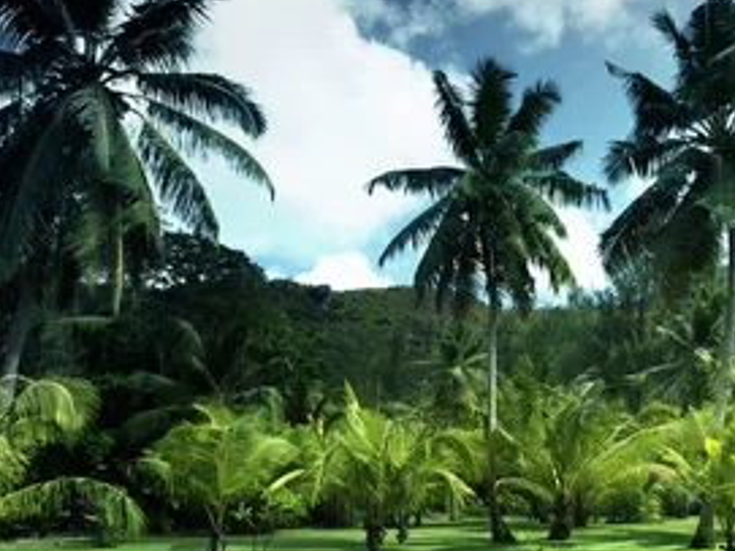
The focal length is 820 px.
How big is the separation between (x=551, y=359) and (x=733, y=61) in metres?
31.4

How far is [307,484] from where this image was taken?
573 inches

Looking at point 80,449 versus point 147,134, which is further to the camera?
point 80,449

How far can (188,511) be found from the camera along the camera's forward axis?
24818 millimetres

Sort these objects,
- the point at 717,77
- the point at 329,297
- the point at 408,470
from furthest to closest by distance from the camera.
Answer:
the point at 329,297, the point at 717,77, the point at 408,470

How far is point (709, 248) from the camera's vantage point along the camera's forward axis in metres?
15.8

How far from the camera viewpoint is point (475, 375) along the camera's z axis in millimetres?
36968

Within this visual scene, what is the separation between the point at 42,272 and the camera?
685 inches

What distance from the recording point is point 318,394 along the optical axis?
27.5 meters

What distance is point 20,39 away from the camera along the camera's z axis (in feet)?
55.9

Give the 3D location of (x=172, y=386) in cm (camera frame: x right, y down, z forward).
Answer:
(-565, 342, 2559)

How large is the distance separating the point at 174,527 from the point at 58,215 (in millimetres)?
10860

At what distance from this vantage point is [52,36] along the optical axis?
665 inches

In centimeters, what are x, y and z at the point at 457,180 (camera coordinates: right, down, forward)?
(207, -206, 1859)

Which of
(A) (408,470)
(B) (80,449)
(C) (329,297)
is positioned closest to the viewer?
(A) (408,470)

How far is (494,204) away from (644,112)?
3.76 meters

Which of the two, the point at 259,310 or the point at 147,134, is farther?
the point at 259,310

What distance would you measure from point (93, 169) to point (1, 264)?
2.21m

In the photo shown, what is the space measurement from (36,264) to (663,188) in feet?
39.6

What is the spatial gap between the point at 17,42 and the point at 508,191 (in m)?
9.73

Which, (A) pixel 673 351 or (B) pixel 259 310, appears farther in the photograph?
(A) pixel 673 351

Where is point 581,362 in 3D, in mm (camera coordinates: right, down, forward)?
(12351, 4982, 45741)

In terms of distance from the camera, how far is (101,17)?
17.0 meters
